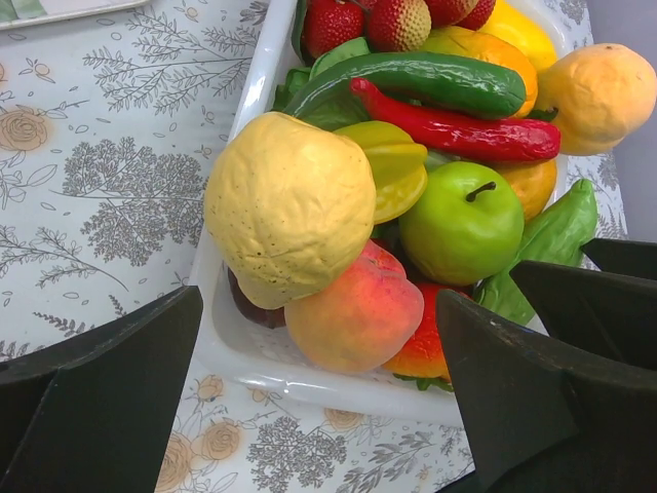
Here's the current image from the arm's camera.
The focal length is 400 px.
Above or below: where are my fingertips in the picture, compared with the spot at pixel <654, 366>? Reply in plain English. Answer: The fingertips appear above the spot at pixel <654, 366> in the picture.
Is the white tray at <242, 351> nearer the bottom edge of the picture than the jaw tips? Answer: Yes.
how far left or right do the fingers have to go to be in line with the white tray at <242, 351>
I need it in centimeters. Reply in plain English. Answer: That's 3.8 cm left.
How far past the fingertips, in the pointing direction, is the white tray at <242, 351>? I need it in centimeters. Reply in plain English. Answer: Estimated 1.0 cm.
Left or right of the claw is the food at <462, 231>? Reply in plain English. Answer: Right, judging by the image.
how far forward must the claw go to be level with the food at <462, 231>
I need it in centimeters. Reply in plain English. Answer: Roughly 7.7 cm ahead of the tips.
